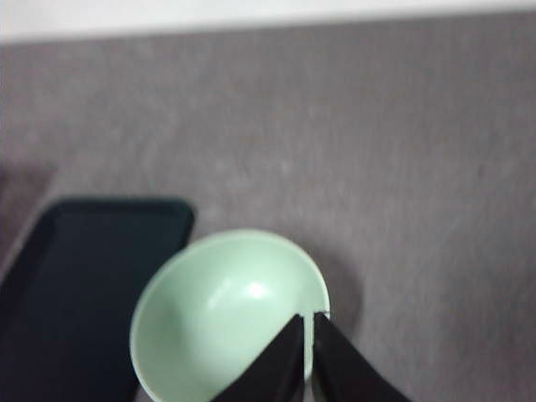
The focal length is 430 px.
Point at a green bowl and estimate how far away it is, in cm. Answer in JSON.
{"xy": [211, 309], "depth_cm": 36.0}
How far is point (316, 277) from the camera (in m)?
0.31
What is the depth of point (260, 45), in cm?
56.6
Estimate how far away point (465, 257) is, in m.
0.35
